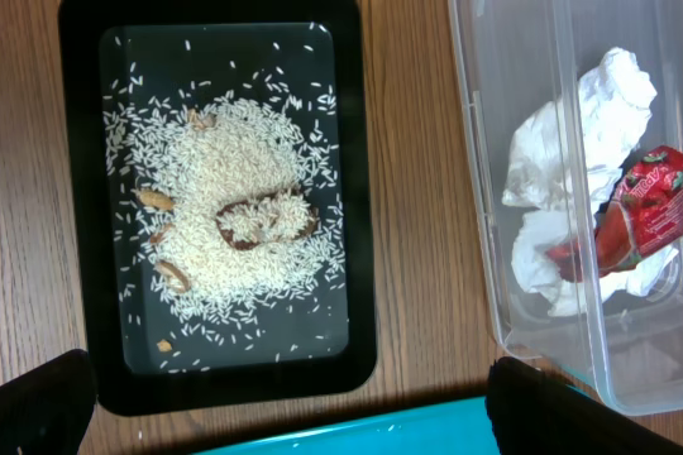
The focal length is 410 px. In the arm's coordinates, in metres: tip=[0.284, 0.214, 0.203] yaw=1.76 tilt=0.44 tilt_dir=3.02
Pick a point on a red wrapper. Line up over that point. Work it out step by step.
Red wrapper: pixel (650, 219)
Where the gripper would land: (251, 265)
Gap right in the picture ~ 0.293 m
Gap up in the picture ~ 0.037 m
Picture right, in the arm's axes = (cos(yaw), sin(yaw)) = (cos(1.76), sin(1.76)) = (-0.188, 0.982)
Picture up, in the arm's axes = (-sin(yaw), cos(yaw)) = (-0.982, -0.188)
Move = gap right * picture right + gap up * picture up = 0.293 * (-0.188, 0.982) + 0.037 * (-0.982, -0.188) = (-0.091, 0.281) m
Goal = tip + move = (0.284, 0.214) + (-0.091, 0.281) = (0.193, 0.495) m
Length of the move = sqrt((-0.091)**2 + 0.281**2) = 0.295 m
Lined up already (within 0.02 m)? 0.295 >= 0.02, so no
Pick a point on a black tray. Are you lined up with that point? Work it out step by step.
Black tray: pixel (330, 365)
Where the gripper would land: (251, 265)
Gap right in the picture ~ 0.060 m
Gap up in the picture ~ -0.078 m
Picture right, in the arm's axes = (cos(yaw), sin(yaw)) = (cos(1.76), sin(1.76)) = (-0.188, 0.982)
Picture up, in the arm's axes = (-sin(yaw), cos(yaw)) = (-0.982, -0.188)
Move = gap right * picture right + gap up * picture up = 0.060 * (-0.188, 0.982) + (-0.078) * (-0.982, -0.188) = (0.065, 0.074) m
Goal = tip + move = (0.284, 0.214) + (0.065, 0.074) = (0.349, 0.288) m
Length of the move = sqrt(0.065**2 + 0.074**2) = 0.098 m
Lined up (within 0.02 m)? 0.098 >= 0.02, so no
